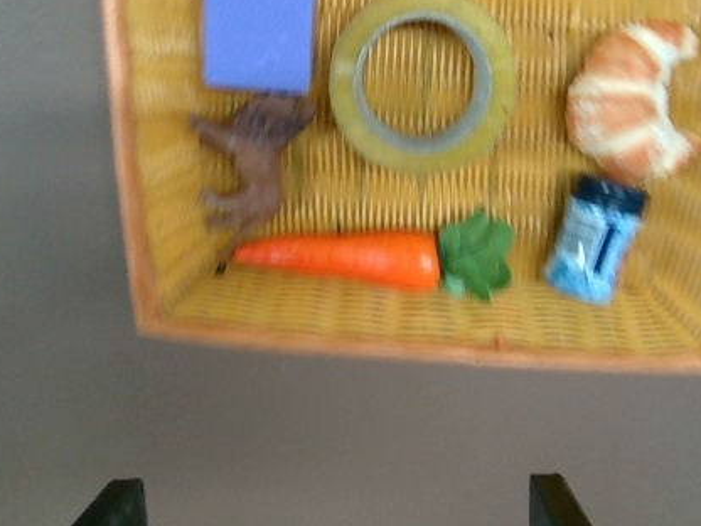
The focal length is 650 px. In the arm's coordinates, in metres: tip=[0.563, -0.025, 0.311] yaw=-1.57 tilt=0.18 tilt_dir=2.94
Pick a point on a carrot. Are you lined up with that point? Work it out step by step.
Carrot: at (385, 258)
Where the gripper would land: (378, 207)
Offset right in the image ≈ 0.005 m
Offset up in the image ≈ -0.028 m
Image right, in the arm's axes = (cos(yaw), sin(yaw)) = (cos(-1.57), sin(-1.57)) = (0.001, -1.000)
Image up, in the arm's axes = (-sin(yaw), cos(yaw)) = (1.000, 0.001)
Move = offset right × image right + offset up × image up = 0.005 × (0.001, -1.000) + (-0.028) × (1.000, 0.001) = (-0.028, -0.005) m
Goal = tip + move = (0.563, -0.025) + (-0.028, -0.005) = (0.535, -0.030) m
Length of the move = √((-0.028)² + (-0.005)²) = 0.028 m
Lined up (within 0.02 m)? 0.028 ≥ 0.02, so no
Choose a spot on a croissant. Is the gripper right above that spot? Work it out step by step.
Croissant: at (620, 127)
Where the gripper would land: (378, 207)
Offset right in the image ≈ 0.149 m
Offset up in the image ≈ 0.060 m
Image right, in the arm's axes = (cos(yaw), sin(yaw)) = (cos(-1.57), sin(-1.57)) = (0.001, -1.000)
Image up, in the arm's axes = (-sin(yaw), cos(yaw)) = (1.000, 0.001)
Move = offset right × image right + offset up × image up = 0.149 × (0.001, -1.000) + 0.060 × (1.000, 0.001) = (0.060, -0.149) m
Goal = tip + move = (0.563, -0.025) + (0.060, -0.149) = (0.623, -0.174) m
Length of the move = √(0.060² + (-0.149)²) = 0.161 m
Lined up (within 0.02 m)? 0.161 ≥ 0.02, so no
